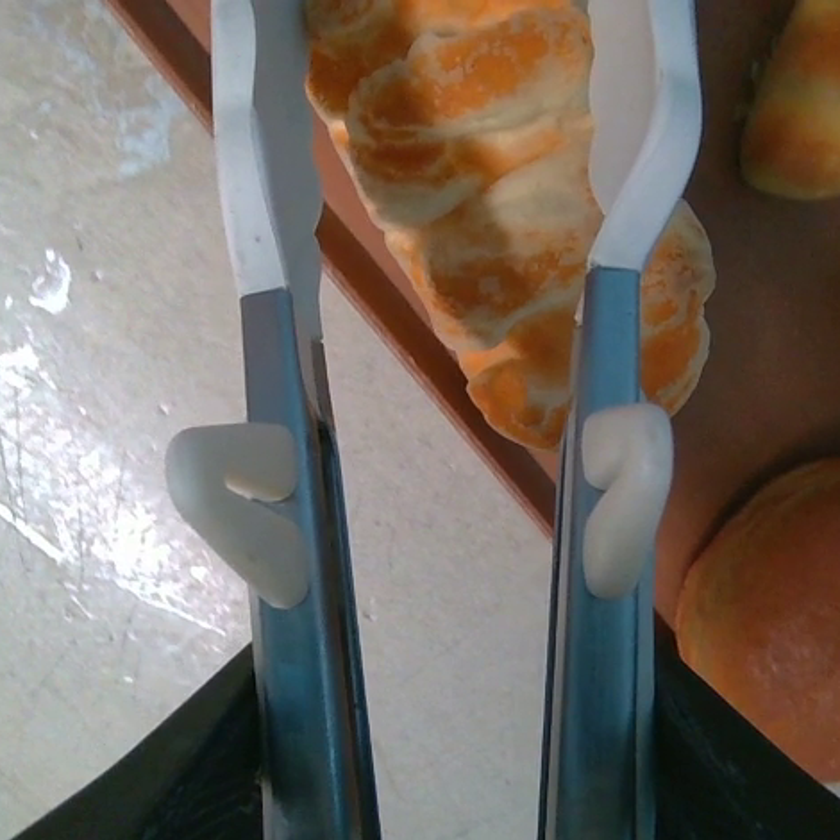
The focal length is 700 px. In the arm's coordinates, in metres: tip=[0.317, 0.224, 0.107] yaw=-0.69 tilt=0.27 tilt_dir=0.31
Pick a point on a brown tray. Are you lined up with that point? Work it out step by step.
Brown tray: at (796, 385)
Spot straight below the gripper: (400, 453)
Gap right in the picture ≈ 0.111 m
Gap up in the picture ≈ 0.015 m
Picture right, in the arm's axes = (cos(yaw), sin(yaw)) = (cos(-0.69), sin(-0.69)) = (0.771, -0.637)
Picture up, in the arm's axes = (-sin(yaw), cos(yaw)) = (0.637, 0.771)
Move = gap right × picture right + gap up × picture up = 0.111 × (0.771, -0.637) + 0.015 × (0.637, 0.771) = (0.095, -0.059) m
Goal = tip + move = (0.317, 0.224) + (0.095, -0.059) = (0.412, 0.165) m
Distance to move = √(0.095² + (-0.059)²) = 0.112 m
Lined up (within 0.02 m)? 0.112 ≥ 0.02, so no
